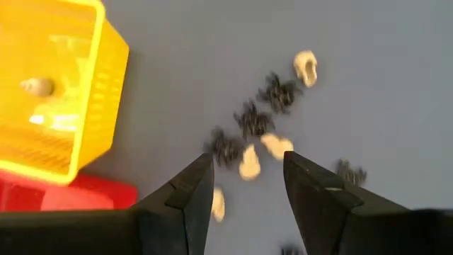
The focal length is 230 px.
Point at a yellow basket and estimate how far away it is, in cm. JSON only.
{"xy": [64, 46], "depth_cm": 19.8}
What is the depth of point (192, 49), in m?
0.192
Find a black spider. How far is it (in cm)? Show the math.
Pixel: (277, 95)
Edge pixels: (268, 85), (293, 102)
Size in the image = sqrt((293 - 268)^2 + (102 - 85)^2) = 30 px
Physical size ≈ 2.4 cm
Depth = focal length * physical size / size in the image = 230 * 2.4 / 30 = 18.4 cm
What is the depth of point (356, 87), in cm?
17.7
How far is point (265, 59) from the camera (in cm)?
18.5
